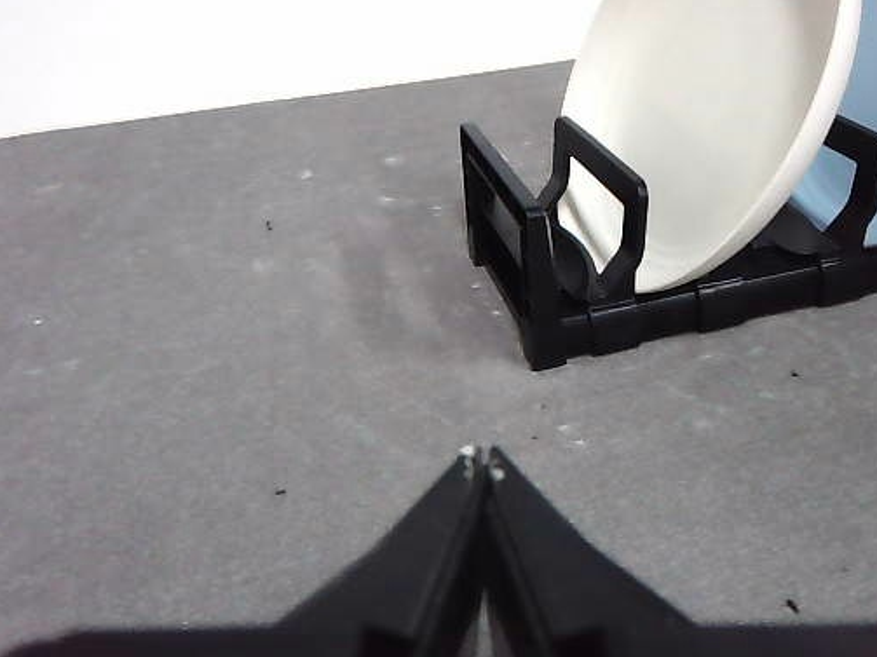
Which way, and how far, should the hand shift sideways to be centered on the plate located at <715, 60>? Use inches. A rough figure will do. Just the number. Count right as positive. 4
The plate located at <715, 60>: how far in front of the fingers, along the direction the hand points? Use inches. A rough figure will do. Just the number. 12
